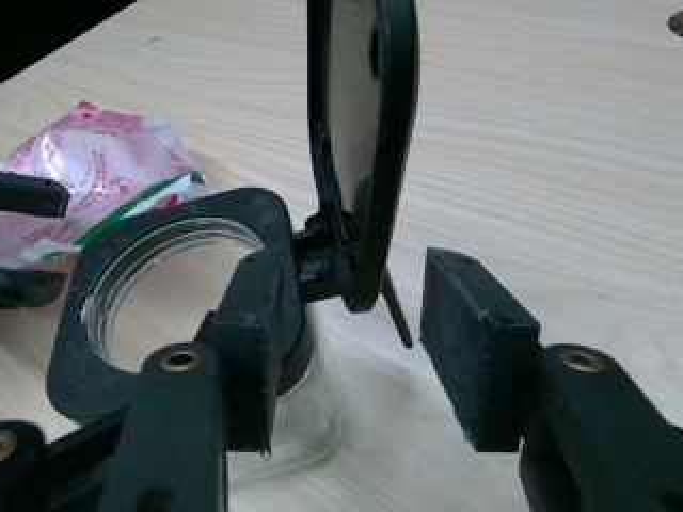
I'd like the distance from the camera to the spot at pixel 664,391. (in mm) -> 179
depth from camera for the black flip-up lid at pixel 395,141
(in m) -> 0.068
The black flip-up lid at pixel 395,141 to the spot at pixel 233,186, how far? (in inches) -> 9.3
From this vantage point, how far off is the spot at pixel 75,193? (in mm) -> 244
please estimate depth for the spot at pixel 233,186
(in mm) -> 290
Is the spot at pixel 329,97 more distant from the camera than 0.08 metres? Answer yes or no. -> yes
